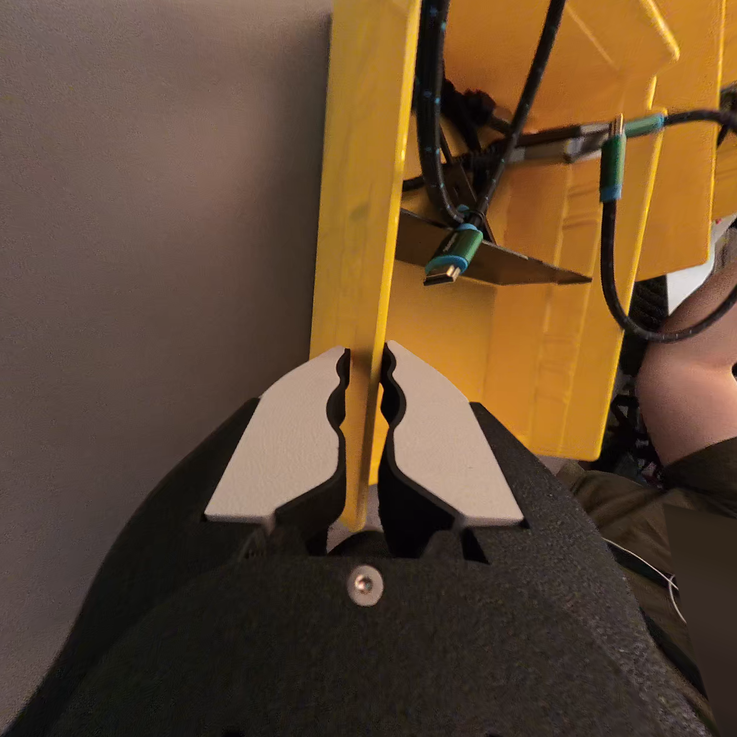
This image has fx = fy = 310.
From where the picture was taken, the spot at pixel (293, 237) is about 19.2 centimetres away.
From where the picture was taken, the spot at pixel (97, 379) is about 15.4 centimetres away.
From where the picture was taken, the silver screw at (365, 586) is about 5.2 centimetres away.
